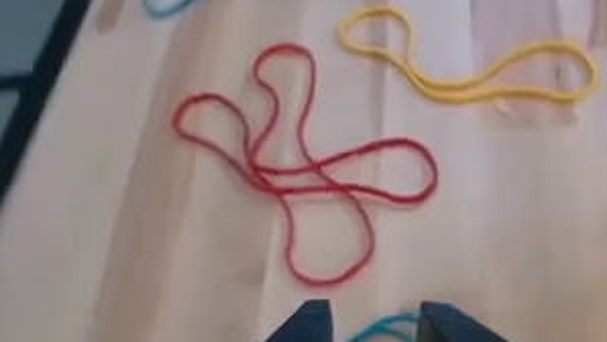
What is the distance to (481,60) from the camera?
0.33 metres

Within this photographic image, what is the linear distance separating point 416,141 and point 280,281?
9.0 centimetres

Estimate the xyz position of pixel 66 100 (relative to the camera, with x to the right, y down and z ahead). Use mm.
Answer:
(-130, -38, 373)

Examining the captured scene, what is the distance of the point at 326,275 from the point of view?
271mm

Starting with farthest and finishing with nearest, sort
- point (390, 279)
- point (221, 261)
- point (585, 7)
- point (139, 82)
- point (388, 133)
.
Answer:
point (139, 82) → point (585, 7) → point (388, 133) → point (221, 261) → point (390, 279)

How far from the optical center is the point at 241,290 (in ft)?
0.90

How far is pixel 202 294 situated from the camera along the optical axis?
0.28 meters

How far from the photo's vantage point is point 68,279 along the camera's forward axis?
29.6cm

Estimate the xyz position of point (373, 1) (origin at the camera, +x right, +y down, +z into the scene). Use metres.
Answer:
(0.039, -0.093, 0.372)

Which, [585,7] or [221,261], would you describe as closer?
[221,261]

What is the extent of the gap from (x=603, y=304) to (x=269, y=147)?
0.534ft

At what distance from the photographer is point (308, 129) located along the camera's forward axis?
1.058 feet

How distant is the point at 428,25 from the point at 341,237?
0.443 feet

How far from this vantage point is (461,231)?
0.888 ft

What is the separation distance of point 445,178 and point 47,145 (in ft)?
0.68

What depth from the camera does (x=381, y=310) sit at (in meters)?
0.26

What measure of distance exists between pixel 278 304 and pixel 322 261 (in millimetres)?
26

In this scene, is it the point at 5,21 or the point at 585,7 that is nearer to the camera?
the point at 585,7

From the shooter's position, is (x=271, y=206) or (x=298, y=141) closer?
(x=271, y=206)

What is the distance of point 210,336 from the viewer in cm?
26.4

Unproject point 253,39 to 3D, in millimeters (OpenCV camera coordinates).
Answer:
(-27, -71, 372)

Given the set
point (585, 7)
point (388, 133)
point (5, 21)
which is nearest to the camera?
point (388, 133)

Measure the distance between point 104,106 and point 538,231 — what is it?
232 millimetres
